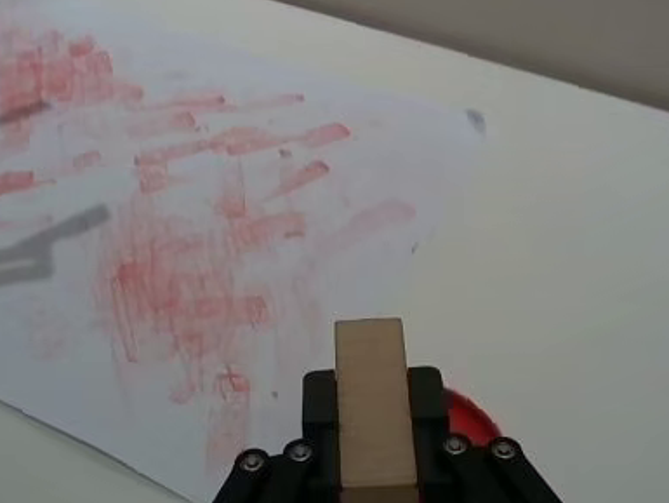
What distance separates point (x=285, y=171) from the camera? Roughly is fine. 29 centimeters
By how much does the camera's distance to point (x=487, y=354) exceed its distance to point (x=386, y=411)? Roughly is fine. 8 centimeters
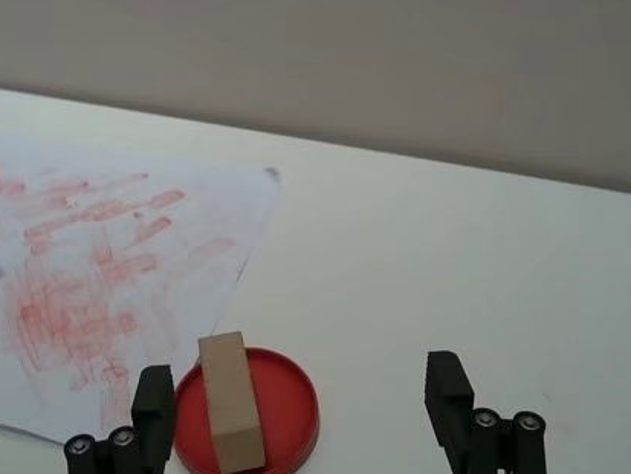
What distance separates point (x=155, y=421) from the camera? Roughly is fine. 15 centimeters
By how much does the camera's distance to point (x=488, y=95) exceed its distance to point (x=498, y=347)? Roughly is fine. 6 centimeters
